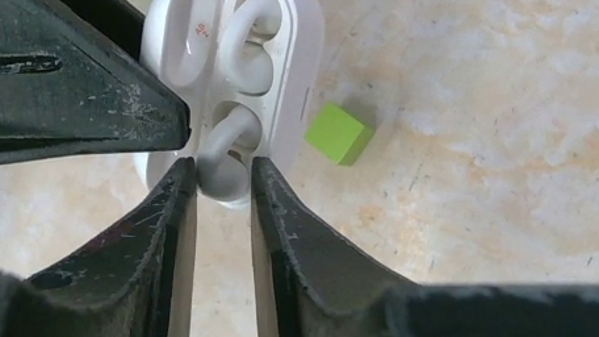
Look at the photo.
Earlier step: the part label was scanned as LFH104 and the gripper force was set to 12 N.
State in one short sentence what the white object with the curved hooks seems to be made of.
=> It seems to be made of smooth, hard plastic.
Distance between end-effector fingertips and the spot at [293, 54]?
=> About 3.5 cm
Along the approach vector, what's the offset from the TCP to the green cube at [338, 133]?
=> About 9.7 cm
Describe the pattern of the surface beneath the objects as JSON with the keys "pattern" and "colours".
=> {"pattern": "mottled, stone-like", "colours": ["beige", "cream", "tan"]}
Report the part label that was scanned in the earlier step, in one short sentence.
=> The scanned part label was LFH104.
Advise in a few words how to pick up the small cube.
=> Grip gently by opposite sides.
